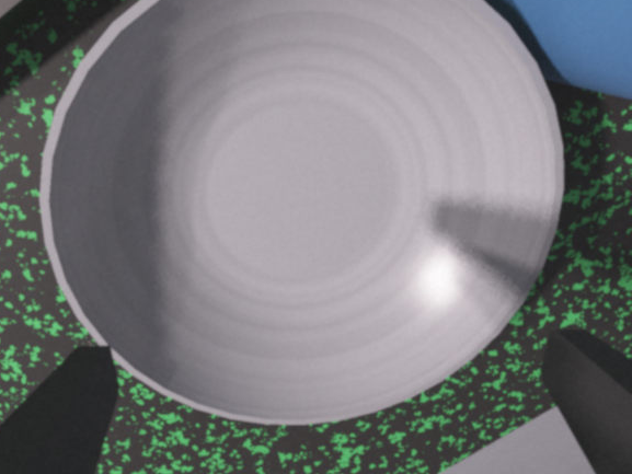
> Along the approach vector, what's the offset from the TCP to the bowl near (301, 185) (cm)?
11.3 centimetres
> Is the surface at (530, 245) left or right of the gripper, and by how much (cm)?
right by 8.8 centimetres
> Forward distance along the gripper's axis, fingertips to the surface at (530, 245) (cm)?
8.3 centimetres
